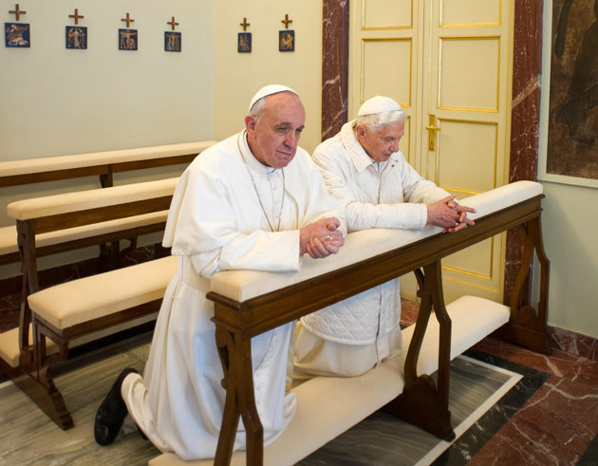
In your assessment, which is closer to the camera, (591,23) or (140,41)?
(591,23)

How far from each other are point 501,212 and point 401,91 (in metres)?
1.60

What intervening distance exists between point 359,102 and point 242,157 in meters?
2.69

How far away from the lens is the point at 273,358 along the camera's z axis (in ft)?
9.41

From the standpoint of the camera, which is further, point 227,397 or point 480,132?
point 480,132

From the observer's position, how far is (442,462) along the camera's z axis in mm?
3326

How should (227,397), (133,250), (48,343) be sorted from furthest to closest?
(133,250), (48,343), (227,397)

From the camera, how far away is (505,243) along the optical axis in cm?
478

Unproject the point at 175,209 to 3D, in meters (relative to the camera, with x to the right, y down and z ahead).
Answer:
(-0.52, -0.10, 2.91)

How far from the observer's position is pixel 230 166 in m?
2.90

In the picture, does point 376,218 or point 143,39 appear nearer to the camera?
point 376,218

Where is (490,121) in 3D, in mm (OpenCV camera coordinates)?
(1286, -747, 4676)

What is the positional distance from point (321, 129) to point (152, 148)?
1.51m

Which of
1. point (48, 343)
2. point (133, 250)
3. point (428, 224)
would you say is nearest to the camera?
point (428, 224)

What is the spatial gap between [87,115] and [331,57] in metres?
2.10

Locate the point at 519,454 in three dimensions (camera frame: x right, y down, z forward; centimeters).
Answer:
(108, 108, 340)

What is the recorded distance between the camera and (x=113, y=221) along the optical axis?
528 centimetres

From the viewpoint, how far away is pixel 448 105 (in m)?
4.90

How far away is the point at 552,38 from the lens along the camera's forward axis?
167 inches

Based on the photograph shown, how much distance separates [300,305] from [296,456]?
709 mm

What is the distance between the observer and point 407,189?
3926 mm

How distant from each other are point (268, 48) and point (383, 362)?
3.42 metres

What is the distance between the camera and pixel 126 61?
602 cm
